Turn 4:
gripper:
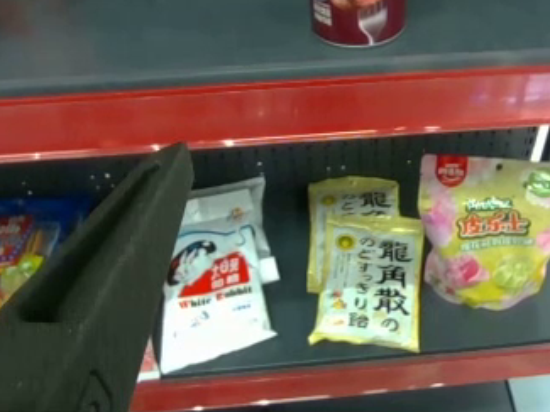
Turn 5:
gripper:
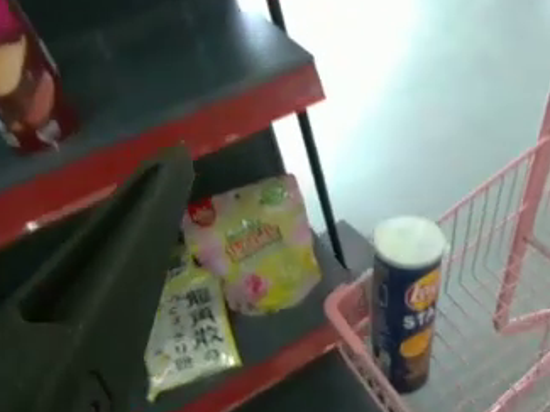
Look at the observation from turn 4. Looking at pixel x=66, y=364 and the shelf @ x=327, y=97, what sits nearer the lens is pixel x=66, y=364.
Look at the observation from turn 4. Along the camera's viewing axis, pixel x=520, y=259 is 62.1 cm out.
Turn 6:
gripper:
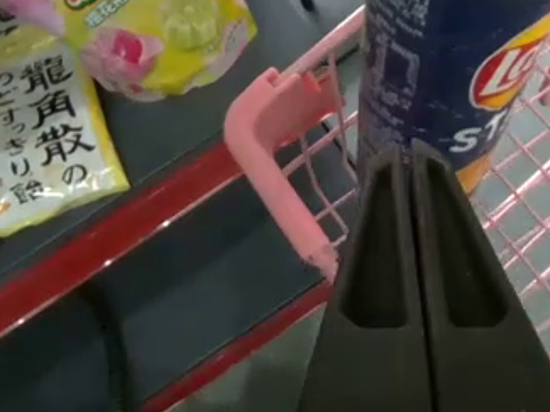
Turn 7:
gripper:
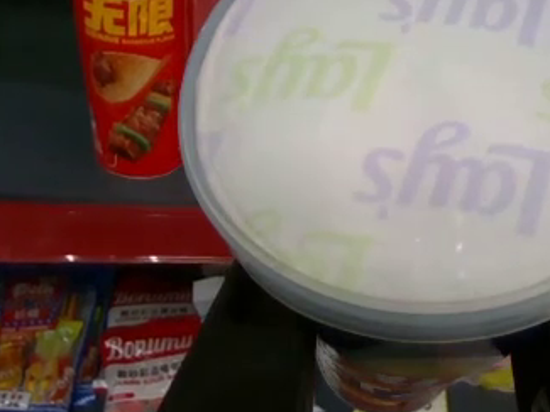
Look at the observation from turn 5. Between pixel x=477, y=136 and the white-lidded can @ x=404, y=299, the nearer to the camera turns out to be the white-lidded can @ x=404, y=299.
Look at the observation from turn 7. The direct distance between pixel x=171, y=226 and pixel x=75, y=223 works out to 6.2 cm.
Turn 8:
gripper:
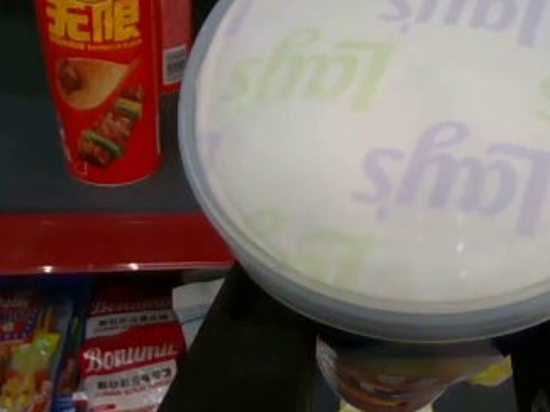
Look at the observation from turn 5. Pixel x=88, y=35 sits 73.6 cm from the camera.
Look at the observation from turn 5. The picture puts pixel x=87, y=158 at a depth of 52.9 cm.
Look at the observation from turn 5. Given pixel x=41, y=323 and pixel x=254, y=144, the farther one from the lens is pixel x=254, y=144.
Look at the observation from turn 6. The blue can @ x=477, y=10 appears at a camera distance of 14.8 cm.
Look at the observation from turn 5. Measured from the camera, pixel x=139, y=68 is 63.5 cm away.
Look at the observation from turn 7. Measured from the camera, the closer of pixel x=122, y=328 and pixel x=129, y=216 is pixel x=129, y=216.
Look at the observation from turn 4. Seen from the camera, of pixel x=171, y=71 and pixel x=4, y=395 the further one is pixel x=171, y=71.
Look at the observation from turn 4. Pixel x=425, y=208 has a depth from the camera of 61.9 cm.
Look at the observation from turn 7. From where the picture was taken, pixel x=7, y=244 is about 39.9 cm away.
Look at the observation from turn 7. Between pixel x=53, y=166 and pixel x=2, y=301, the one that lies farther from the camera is pixel x=2, y=301.
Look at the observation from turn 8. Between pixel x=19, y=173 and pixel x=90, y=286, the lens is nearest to pixel x=19, y=173.
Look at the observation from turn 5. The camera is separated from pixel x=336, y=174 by 192.8 cm.
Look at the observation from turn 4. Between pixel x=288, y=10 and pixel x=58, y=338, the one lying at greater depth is pixel x=288, y=10.
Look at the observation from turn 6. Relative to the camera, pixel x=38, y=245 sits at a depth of 50.5 cm.
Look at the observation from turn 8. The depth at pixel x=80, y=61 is 34.9 cm.
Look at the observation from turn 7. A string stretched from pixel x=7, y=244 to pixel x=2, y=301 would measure 43.8 cm.
